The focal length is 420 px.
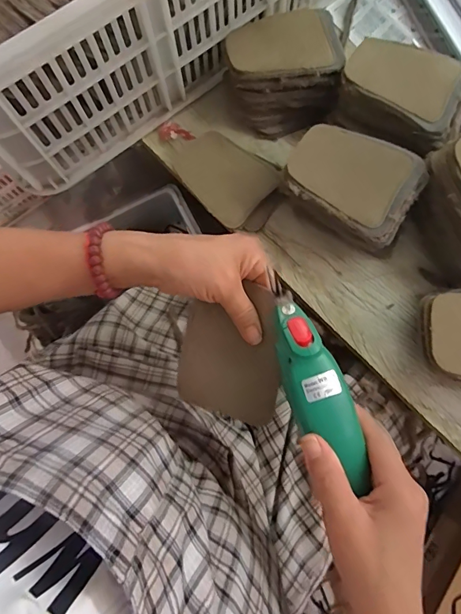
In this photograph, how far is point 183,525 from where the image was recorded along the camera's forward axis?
0.835 ft

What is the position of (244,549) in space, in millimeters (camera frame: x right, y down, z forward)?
(11, 167, 304)

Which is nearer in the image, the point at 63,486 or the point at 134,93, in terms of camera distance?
the point at 63,486

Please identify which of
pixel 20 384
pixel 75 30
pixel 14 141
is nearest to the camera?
pixel 20 384

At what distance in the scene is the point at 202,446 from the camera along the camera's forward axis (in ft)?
1.29

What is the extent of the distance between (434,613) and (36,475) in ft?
2.91

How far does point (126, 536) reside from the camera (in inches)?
8.28

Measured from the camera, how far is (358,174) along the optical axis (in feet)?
1.37

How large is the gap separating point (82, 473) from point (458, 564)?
862mm

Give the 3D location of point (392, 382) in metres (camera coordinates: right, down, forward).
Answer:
(0.174, 0.079, 0.449)

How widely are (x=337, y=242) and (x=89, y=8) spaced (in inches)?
13.33

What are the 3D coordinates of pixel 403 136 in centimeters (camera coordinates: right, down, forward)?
(19.1, -18.8, 43.8)

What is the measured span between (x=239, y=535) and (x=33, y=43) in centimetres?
41.5

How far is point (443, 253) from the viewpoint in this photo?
444mm

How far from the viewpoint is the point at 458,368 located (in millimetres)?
399

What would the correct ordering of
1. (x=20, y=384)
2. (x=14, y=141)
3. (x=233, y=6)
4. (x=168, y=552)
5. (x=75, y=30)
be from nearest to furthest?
(x=168, y=552), (x=20, y=384), (x=75, y=30), (x=14, y=141), (x=233, y=6)

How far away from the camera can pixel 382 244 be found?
430 mm

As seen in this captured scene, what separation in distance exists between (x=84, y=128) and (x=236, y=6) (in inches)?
9.03

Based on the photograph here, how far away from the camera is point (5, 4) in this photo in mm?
363

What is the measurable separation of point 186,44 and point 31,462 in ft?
1.48

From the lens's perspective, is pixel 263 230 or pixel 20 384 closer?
pixel 20 384

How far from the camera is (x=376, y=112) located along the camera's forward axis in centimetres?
43.8

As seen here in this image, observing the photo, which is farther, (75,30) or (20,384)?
(75,30)
